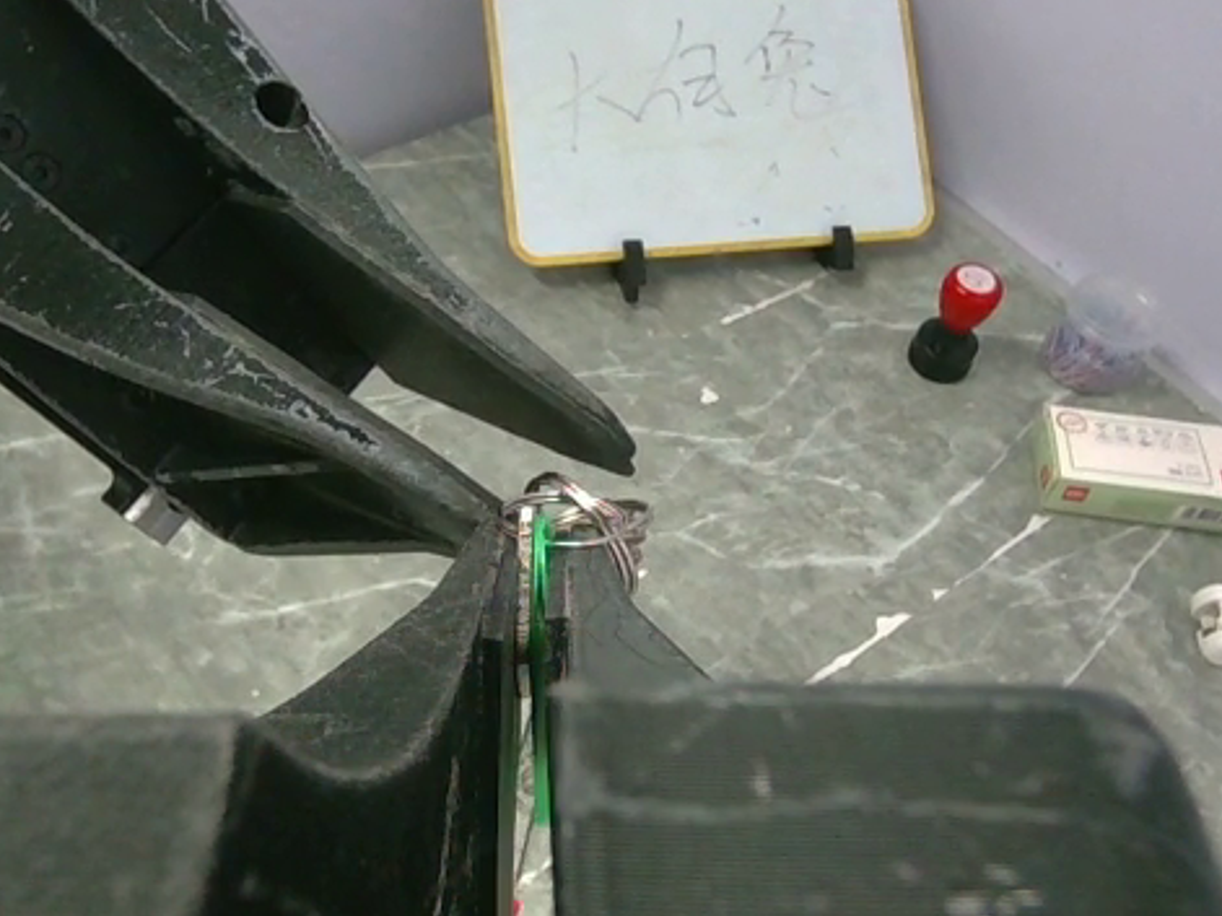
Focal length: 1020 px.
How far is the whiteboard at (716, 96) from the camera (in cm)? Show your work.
Actual span ≈ 29.9 cm
Opposite edges: (495, 113), (917, 82)
Span in pixels = √((917 - 495)² + (113 - 82)²) = 423 px
Depth = focal length · actual span / span in pixels = 1020 · 29.9 / 423 = 72.1 cm
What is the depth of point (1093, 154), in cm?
68.1
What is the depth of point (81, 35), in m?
0.164
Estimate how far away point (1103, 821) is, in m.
0.035
